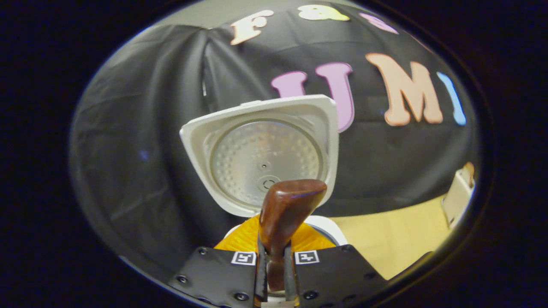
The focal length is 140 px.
Depth estimate for pixel column 279, row 234, please. -> The depth is 0.074 m.
distance camera pixel column 219, row 234 -> I'd say 0.577 m.
How far off is pixel column 181, row 176 from whoever took this picture? -> Roughly 0.481 m from the viewpoint.
Of the two, pixel column 335, row 190 and pixel column 284, row 156, which is closest to the camera? -> Pixel column 284, row 156.
How far from the camera would you say pixel column 327, row 176 is? -> Its depth is about 0.206 m.
